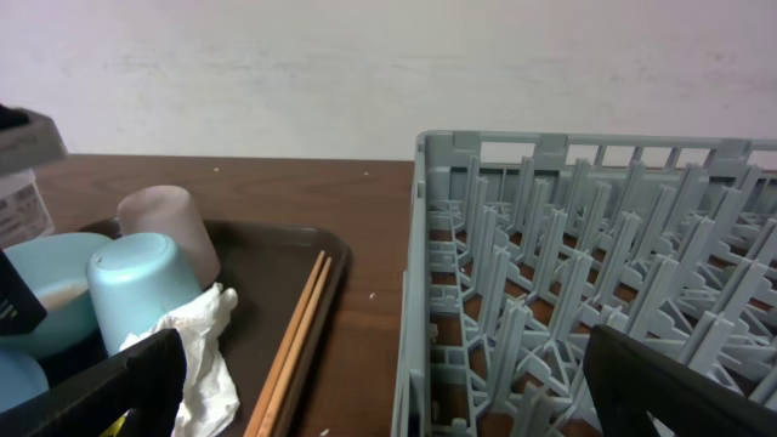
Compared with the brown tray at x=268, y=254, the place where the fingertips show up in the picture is lower.
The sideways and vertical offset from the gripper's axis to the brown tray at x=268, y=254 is 12.0 cm to the left and 13.0 cm down.
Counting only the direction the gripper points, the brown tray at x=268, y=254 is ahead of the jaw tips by 27.7 cm.
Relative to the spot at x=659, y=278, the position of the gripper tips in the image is lower.
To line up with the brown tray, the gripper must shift left.
